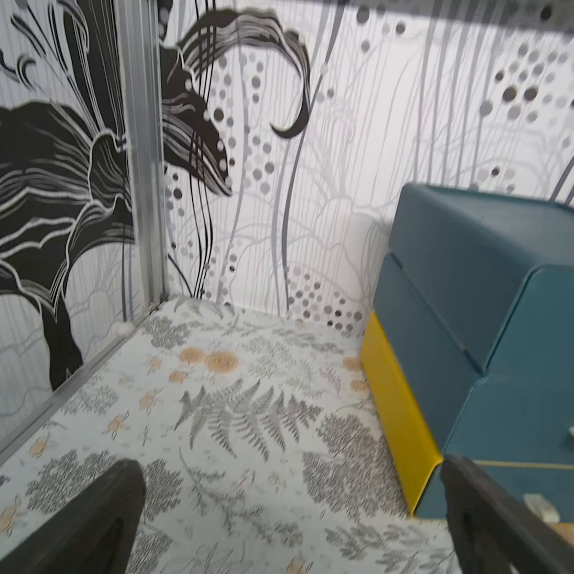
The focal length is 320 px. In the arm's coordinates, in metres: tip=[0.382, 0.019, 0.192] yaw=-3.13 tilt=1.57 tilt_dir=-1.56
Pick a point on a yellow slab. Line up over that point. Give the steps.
Yellow slab: at (412, 443)
Where the gripper would land: below the picture
Offset right in the picture ≈ 0.125 m
Offset up in the picture ≈ 0.121 m
Picture right, in the arm's axes = (cos(yaw), sin(yaw)) = (cos(-3.13), sin(-3.13)) = (-1.000, -0.012)
Picture up, in the arm's axes = (-sin(yaw), cos(yaw)) = (0.012, -1.000)
Move = offset right · picture right + offset up · picture up = 0.125 · (-1.000, -0.012) + 0.121 · (0.012, -1.000) = (-0.124, -0.122) m
New position = tip + move = (0.382, 0.019) + (-0.124, -0.122) = (0.258, -0.103) m
Distance to move = √((-0.124)² + (-0.122)²) = 0.174 m
Lined up to begin with (within 0.02 m)? 0.174 ≥ 0.02, so no
